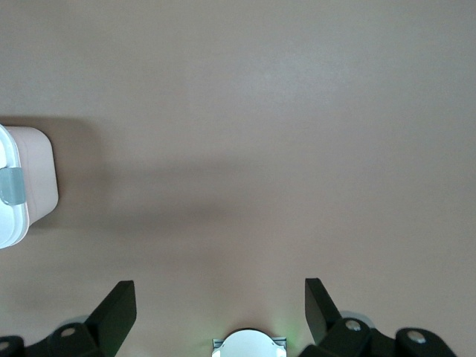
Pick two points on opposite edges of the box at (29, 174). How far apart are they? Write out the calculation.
Actual span ≈ 20.0 cm
Endpoints: (29, 127), (29, 226)
Span in pixels = 226 - 127 = 99 px
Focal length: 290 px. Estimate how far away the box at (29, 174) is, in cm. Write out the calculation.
Depth = focal length * actual span / span in pixels = 290 * 20.0 / 99 = 58.6 cm
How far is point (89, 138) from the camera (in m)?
0.624
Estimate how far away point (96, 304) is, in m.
0.720
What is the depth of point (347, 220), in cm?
64.8
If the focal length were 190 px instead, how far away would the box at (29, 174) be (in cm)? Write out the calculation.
Depth = focal length * actual span / span in pixels = 190 * 20.0 / 99 = 38.4 cm
